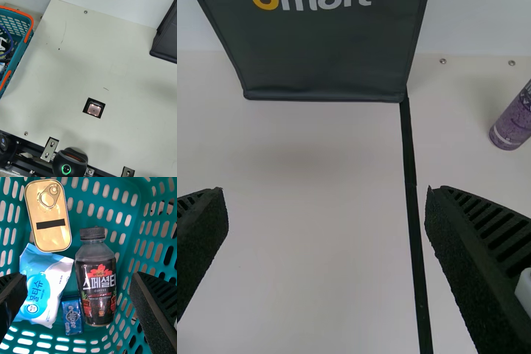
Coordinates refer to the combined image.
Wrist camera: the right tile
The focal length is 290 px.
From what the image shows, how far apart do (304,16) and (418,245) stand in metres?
0.363

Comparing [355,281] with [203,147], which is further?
[203,147]

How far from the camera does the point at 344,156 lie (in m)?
0.492

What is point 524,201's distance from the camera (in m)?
0.469

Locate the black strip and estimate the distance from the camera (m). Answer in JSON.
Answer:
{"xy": [411, 214], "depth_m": 0.453}

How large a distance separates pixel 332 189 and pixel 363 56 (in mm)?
216

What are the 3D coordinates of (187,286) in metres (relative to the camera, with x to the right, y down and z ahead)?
(-0.049, 0.032, 0.083)

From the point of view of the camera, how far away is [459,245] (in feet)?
0.274

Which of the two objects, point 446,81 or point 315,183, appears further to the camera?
point 446,81

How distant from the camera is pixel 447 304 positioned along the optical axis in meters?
0.400

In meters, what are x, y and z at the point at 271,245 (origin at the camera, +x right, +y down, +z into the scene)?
(-0.122, 0.102, 0.426)

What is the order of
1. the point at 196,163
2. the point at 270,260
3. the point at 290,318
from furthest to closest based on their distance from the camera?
1. the point at 196,163
2. the point at 270,260
3. the point at 290,318

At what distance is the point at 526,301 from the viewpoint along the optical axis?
2.42 inches

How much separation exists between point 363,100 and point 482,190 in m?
0.260

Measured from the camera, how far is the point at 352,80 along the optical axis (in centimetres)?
50.0

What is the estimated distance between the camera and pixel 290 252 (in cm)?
42.2

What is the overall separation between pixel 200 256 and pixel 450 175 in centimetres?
44.4

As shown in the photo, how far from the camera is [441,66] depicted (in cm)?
58.5
